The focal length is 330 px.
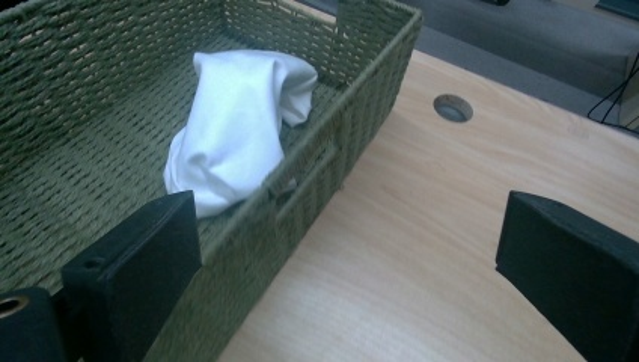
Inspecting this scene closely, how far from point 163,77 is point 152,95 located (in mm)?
32

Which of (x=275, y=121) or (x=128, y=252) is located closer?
(x=128, y=252)

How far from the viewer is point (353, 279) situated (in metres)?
0.276

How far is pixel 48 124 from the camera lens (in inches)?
11.95

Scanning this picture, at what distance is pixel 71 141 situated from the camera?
1.064 ft

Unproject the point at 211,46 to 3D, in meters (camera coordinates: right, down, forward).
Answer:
(-0.140, -0.175, 0.425)

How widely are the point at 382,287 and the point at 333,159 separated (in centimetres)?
11.5

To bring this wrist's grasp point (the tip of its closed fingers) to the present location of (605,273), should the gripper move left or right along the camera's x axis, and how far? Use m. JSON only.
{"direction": "right", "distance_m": 0.046}

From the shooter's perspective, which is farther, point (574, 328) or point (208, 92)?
point (208, 92)

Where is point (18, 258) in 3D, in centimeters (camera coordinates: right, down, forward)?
(-23.9, 6.2, 26.0)

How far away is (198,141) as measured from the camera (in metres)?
0.264

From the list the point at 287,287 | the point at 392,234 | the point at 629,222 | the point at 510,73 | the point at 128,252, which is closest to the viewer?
the point at 128,252

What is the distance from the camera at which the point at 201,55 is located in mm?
303

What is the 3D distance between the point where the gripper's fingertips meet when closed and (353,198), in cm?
21.0

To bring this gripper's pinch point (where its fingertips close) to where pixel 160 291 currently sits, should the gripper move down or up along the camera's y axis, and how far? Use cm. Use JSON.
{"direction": "down", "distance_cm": 1.8}

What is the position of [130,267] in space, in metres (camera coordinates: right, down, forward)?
(-0.035, 0.016, 0.061)

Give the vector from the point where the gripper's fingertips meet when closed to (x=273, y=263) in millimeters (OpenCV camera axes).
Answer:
(-43, 56, 135)

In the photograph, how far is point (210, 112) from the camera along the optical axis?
0.887 ft

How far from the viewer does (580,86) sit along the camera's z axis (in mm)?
1447

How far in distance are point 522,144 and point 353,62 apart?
0.219 meters

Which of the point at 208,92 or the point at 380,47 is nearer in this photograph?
the point at 208,92

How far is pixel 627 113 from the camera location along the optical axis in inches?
53.10

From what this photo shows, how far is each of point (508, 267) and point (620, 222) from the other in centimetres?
35.4

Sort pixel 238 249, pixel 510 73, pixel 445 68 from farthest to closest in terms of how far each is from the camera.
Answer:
pixel 510 73 → pixel 445 68 → pixel 238 249

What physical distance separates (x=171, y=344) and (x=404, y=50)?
0.286m

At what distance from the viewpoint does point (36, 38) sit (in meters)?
0.264

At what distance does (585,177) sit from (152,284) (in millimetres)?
442
